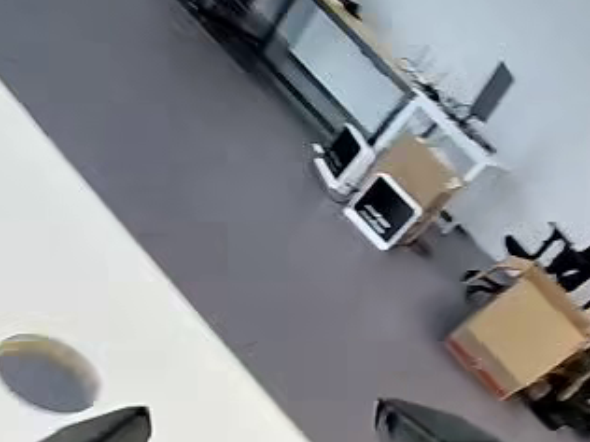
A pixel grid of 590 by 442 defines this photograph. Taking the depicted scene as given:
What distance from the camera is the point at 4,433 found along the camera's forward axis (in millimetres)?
251

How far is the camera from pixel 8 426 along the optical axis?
0.26m

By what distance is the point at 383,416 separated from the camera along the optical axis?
9.6 centimetres

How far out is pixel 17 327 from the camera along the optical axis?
0.990 feet
